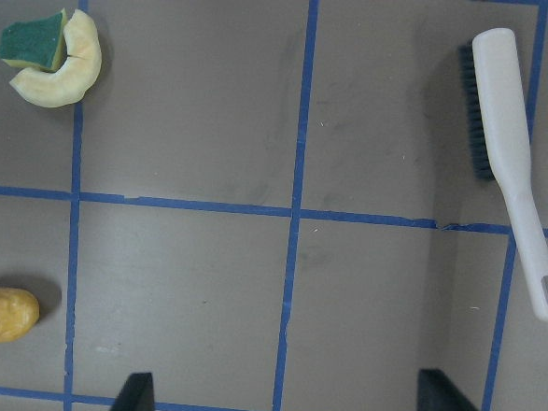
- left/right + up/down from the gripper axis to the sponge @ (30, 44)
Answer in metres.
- left by 0.237 meters; up by 0.214 meters
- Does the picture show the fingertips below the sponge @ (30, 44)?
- yes
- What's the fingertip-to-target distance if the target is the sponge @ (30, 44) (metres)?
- 0.436 meters
